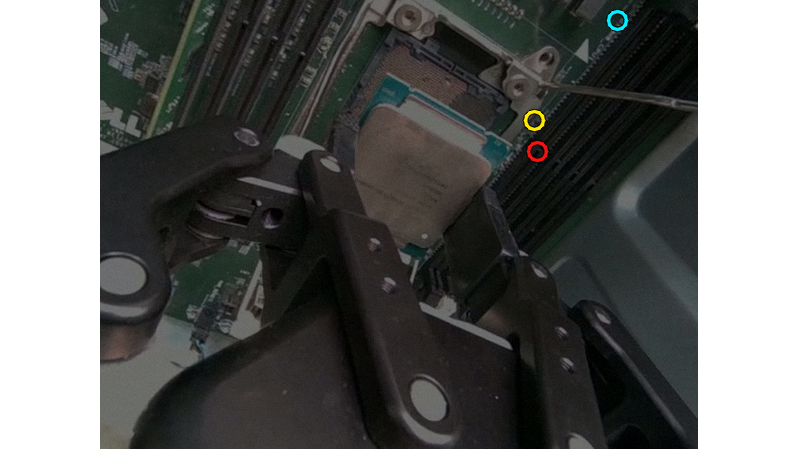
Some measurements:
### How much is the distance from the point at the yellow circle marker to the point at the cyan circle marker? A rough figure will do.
Roughly 42 mm.

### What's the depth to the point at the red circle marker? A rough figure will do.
183 mm or so.

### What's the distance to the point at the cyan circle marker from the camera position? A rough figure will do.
Close to 159 mm.

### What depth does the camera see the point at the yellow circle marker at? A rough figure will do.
178 mm, roughly.

